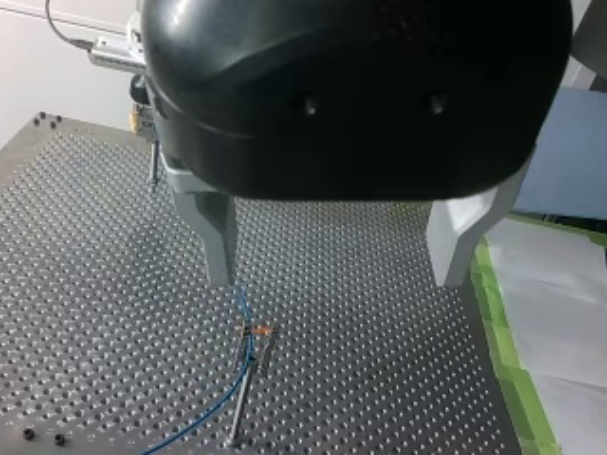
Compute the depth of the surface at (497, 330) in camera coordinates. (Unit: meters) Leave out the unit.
0.846

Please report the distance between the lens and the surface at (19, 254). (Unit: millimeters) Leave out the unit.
757

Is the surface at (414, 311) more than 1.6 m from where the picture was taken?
No.

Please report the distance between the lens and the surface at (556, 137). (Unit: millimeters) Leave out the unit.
1353

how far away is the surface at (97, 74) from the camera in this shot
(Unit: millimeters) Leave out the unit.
1540

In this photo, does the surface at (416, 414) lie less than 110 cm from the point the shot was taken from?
Yes.

